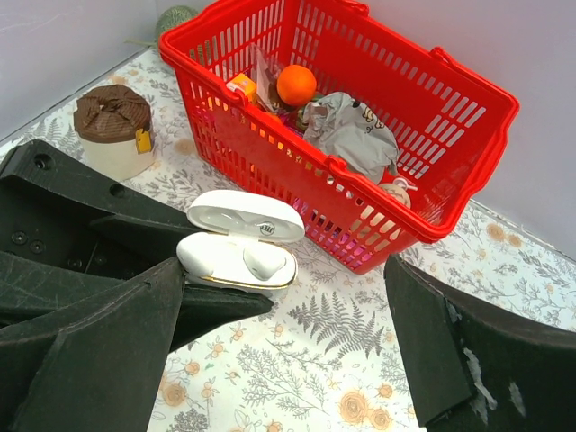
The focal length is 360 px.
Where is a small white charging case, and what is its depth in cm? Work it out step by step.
Pixel: (240, 220)
Edge pixels: (231, 287), (250, 193)
Apparent size = √((250 − 231)² + (287 − 193)²) = 96 px
Real size ≈ 4.2 cm
Depth = focal length × real size ÷ apparent size = 360 × 4.2 ÷ 96 = 15.8 cm
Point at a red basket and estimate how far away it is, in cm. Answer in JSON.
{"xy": [448, 117], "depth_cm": 59.7}
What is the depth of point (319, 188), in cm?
47.5
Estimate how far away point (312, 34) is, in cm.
65.5
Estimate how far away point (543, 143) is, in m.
0.595
